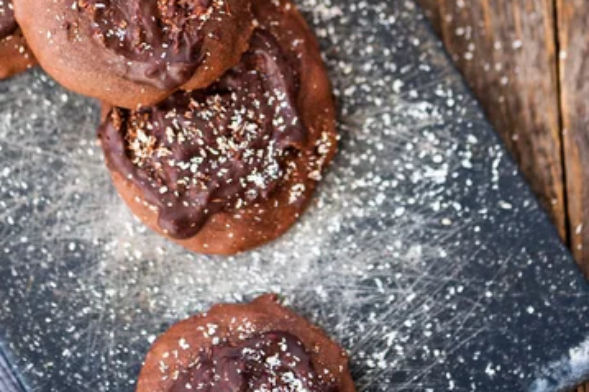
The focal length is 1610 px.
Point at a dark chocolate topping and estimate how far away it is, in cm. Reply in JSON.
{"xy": [217, 140], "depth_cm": 39.8}
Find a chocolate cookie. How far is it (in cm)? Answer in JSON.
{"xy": [232, 141], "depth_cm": 39.9}
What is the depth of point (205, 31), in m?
0.38
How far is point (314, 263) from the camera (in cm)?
41.8
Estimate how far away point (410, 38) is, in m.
0.43
